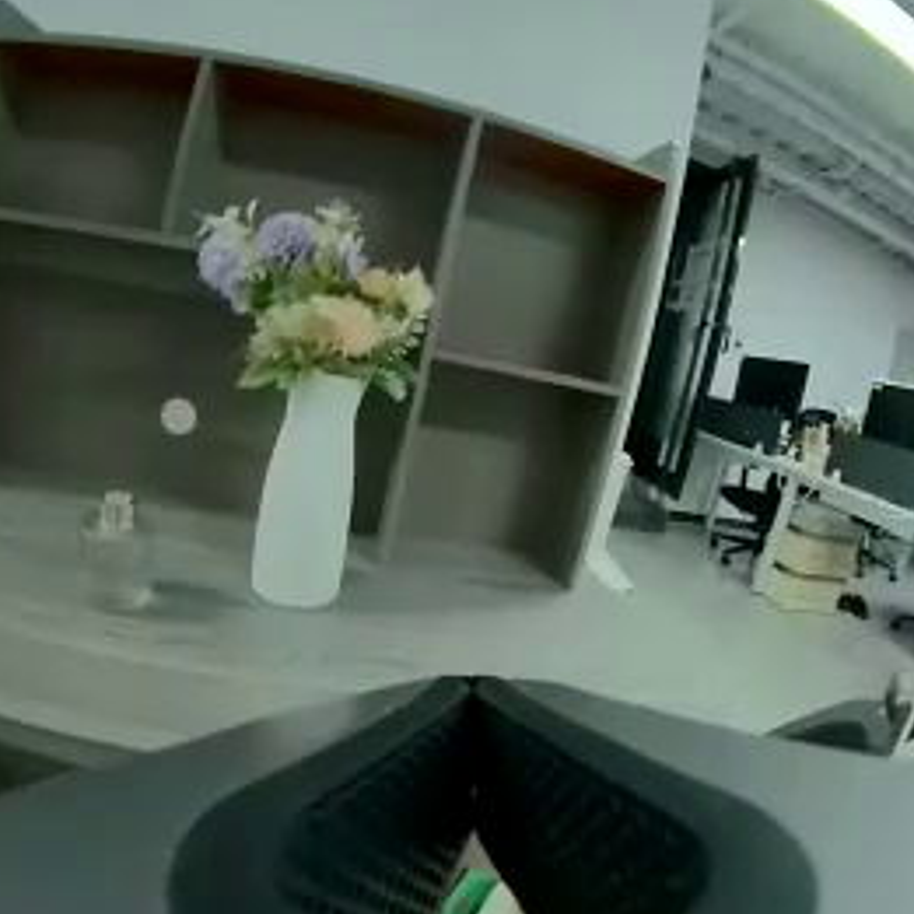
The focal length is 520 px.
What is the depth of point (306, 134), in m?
0.616
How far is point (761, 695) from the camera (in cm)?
168.5
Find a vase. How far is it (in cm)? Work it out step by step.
Location: (309, 474)
Opposite edges: (263, 484), (353, 497)
Apparent size = sqrt((353 - 263)^2 + (497 - 484)^2) = 91 px
Physical size: about 8.7 cm
Depth = focal length * physical size / apparent size = 520 * 8.7 / 91 = 49.7 cm
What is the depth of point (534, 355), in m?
0.733
